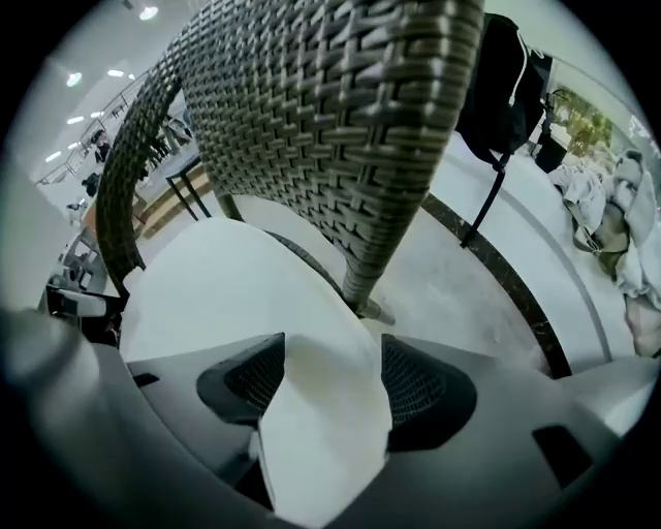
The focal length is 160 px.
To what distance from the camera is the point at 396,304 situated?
0.520 m

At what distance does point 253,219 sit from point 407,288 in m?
0.795

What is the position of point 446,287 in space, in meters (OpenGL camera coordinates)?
(0.439, -0.097, -0.504)

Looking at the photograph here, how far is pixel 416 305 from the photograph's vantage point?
19.82 inches

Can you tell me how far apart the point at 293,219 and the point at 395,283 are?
0.538 meters

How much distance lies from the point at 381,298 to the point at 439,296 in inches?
8.67

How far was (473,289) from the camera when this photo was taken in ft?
1.563

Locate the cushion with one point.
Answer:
(227, 289)

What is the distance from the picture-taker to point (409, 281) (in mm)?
543

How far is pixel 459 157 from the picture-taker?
15.13 inches

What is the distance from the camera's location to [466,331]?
0.427m

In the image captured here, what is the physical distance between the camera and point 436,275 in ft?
1.741

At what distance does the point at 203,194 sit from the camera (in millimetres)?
1114

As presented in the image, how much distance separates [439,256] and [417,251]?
0.307ft

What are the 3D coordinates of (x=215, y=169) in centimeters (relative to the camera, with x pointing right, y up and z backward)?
(-13.9, 11.2, -14.8)
